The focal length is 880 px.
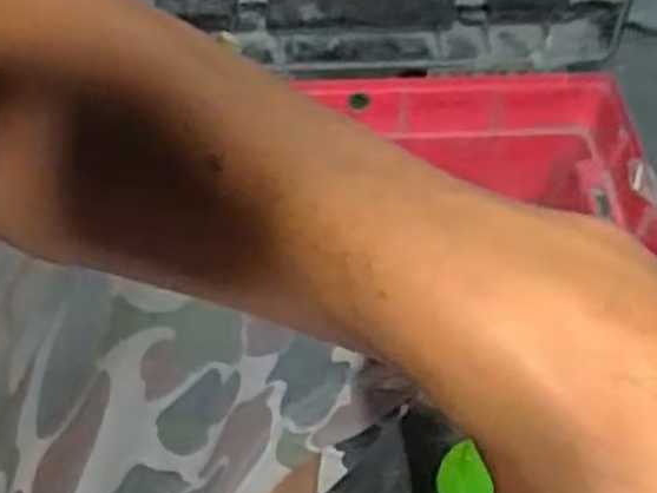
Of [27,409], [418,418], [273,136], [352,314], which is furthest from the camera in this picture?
[418,418]

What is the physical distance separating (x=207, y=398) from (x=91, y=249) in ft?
0.245

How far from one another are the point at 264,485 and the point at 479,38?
0.532 metres

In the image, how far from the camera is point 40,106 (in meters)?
0.208

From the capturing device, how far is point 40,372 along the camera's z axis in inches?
9.78

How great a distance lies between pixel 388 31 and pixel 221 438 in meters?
0.511

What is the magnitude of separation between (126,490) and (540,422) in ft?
0.512

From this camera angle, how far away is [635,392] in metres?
0.145

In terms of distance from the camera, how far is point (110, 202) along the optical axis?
0.667 feet

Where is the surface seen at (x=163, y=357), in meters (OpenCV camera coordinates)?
(-0.049, 0.033, 0.258)

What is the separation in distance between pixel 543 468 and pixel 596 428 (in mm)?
11

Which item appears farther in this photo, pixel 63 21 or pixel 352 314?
pixel 63 21

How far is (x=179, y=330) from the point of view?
0.259m

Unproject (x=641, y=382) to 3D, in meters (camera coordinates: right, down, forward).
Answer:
(0.050, 0.022, 0.146)

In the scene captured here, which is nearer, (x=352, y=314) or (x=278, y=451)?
(x=352, y=314)

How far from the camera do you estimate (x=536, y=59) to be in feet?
2.447

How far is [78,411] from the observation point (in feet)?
0.820

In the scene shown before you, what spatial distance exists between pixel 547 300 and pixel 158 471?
0.526 ft

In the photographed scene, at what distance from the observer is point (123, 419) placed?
10.05 inches

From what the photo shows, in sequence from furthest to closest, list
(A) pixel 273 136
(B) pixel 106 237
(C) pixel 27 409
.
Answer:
(C) pixel 27 409
(B) pixel 106 237
(A) pixel 273 136

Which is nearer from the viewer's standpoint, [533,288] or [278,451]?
[533,288]

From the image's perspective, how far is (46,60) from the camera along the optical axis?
21.3cm

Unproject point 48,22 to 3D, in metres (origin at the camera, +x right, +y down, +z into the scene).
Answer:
(-0.072, -0.057, 0.218)
